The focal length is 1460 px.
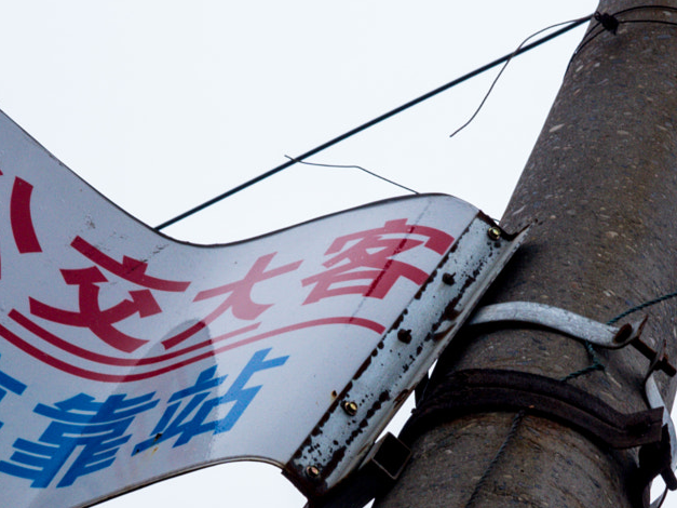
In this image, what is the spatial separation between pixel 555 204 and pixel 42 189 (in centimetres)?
131

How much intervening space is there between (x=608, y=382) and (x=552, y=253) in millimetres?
309

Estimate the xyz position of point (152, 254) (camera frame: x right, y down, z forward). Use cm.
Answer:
(-44, 0, 344)

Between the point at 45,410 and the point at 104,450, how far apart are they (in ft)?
0.75

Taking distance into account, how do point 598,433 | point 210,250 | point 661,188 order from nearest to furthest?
point 598,433, point 661,188, point 210,250

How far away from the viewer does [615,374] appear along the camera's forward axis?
257 centimetres

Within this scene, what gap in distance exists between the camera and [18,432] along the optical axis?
302cm

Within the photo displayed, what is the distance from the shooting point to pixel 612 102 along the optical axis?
3072 millimetres

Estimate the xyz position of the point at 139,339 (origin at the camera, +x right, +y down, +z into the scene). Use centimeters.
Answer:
(-44, 19, 319)

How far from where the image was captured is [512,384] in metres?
2.48

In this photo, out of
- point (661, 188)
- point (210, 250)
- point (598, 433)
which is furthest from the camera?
point (210, 250)

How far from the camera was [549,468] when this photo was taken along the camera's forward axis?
238 cm

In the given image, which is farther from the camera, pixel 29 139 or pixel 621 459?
pixel 29 139

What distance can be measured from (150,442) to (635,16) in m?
1.44

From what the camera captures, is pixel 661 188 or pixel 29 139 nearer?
pixel 661 188

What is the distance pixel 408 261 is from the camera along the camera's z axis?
2.83 m

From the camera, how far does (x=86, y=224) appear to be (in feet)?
11.4

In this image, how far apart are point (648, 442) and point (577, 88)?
100cm

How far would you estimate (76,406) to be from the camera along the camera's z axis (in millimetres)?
3052

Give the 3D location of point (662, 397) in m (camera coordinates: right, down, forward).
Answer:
(0.57, 0.25, 2.64)

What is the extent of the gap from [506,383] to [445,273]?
1.03 feet

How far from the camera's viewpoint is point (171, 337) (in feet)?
10.3

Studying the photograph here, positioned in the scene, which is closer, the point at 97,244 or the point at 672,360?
the point at 672,360
